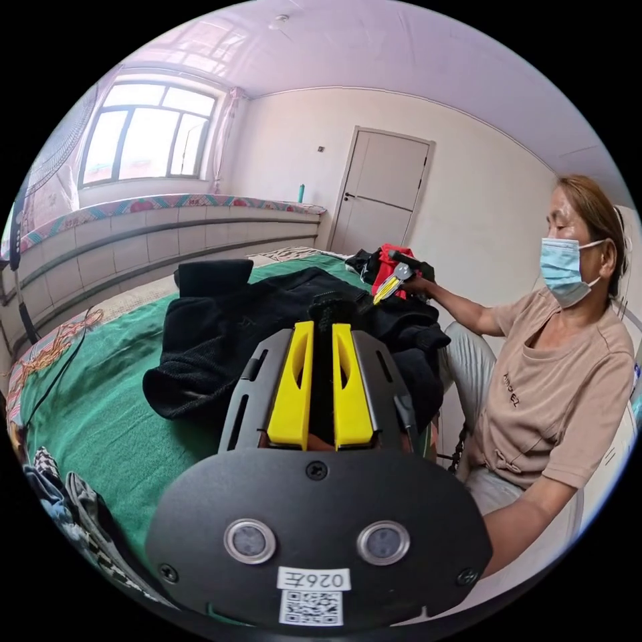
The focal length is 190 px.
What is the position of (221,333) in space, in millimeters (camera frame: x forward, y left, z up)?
(434, 257, -19)

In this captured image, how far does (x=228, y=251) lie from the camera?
171.0 centimetres

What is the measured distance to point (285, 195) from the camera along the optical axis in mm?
3165

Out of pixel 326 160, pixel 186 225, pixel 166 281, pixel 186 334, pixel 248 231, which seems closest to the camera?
pixel 186 334

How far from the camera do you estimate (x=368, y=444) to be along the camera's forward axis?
2.41 inches

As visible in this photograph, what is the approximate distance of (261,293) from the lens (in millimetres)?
654

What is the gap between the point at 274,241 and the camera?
2.322m

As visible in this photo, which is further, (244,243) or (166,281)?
(244,243)

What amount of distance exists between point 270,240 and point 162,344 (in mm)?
2186

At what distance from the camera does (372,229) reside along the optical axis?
287.4cm

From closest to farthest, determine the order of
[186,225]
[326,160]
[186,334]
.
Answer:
[186,334]
[186,225]
[326,160]

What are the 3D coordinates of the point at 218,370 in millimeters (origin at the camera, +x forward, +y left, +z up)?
(361, 226, -97)

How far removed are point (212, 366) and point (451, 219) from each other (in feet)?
10.631

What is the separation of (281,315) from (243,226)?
169.0 cm

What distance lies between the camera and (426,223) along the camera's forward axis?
2.362 metres

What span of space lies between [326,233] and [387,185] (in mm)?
1375

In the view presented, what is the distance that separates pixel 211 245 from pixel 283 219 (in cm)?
117.5

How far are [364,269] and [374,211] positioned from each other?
2.229 m

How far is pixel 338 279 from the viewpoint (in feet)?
3.276

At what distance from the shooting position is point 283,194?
124.80 inches

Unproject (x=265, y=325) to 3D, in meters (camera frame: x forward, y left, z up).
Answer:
(0.542, 0.173, 0.001)

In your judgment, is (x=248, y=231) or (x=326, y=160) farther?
(x=326, y=160)

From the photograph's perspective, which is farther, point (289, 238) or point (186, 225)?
point (289, 238)
